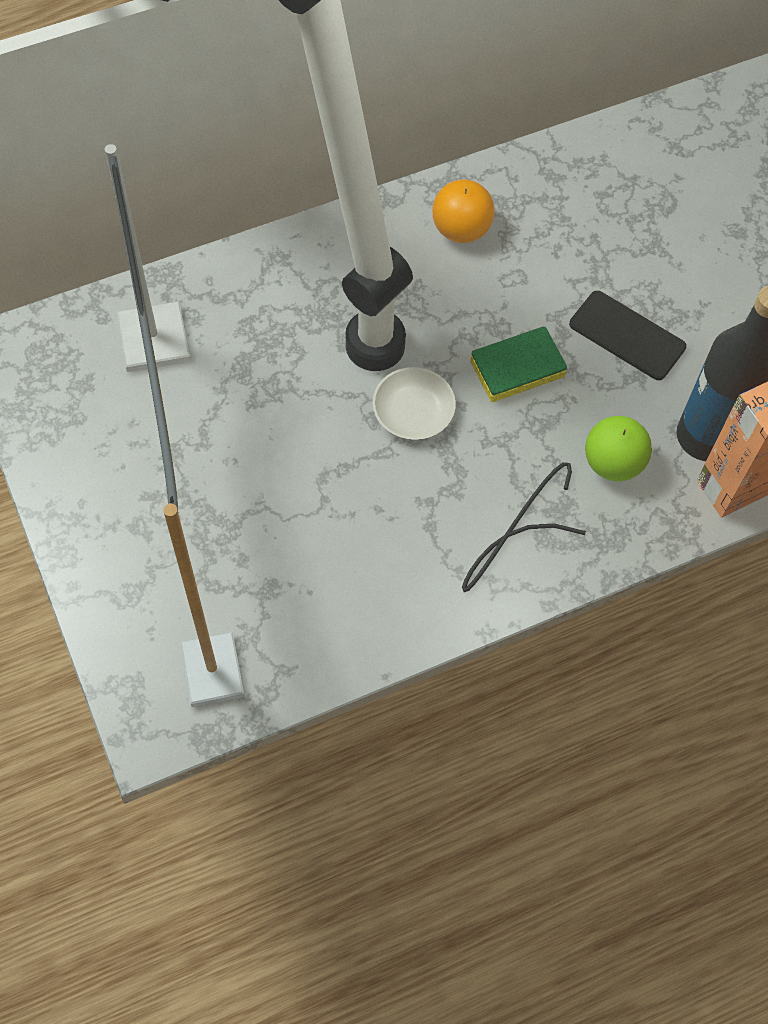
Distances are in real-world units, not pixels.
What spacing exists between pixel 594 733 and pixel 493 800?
217 millimetres

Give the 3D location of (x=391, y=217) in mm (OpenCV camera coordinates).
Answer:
(10, -393, 1886)

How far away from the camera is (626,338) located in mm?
1803

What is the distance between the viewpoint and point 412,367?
5.788 ft

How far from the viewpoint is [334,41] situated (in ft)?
4.473

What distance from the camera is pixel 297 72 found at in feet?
6.032

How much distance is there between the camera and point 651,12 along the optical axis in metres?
2.039

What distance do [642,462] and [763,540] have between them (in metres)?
1.056

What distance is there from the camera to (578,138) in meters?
1.951

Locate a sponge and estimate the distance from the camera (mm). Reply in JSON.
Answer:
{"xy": [518, 364], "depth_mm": 1764}

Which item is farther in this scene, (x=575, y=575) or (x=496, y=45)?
(x=496, y=45)

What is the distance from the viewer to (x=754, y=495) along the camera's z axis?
5.550 feet

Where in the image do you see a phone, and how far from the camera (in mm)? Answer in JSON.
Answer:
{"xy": [628, 335], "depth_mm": 1805}

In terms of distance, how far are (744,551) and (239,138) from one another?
127.4cm

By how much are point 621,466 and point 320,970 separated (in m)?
1.085

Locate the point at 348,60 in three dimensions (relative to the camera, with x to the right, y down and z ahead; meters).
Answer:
(-0.035, -0.445, 1.394)

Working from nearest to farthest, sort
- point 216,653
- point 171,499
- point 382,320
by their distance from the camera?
point 171,499 → point 216,653 → point 382,320

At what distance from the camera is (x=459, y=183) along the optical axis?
1.824 m

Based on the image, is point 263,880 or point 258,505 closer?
point 258,505
